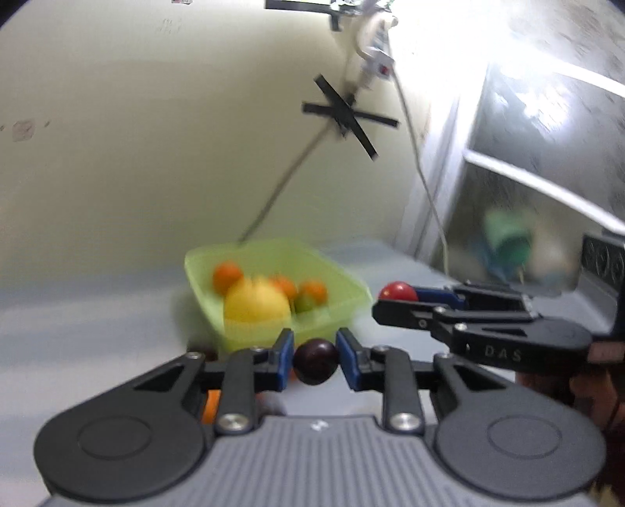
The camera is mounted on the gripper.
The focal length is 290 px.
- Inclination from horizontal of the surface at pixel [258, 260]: 77°
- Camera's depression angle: 23°
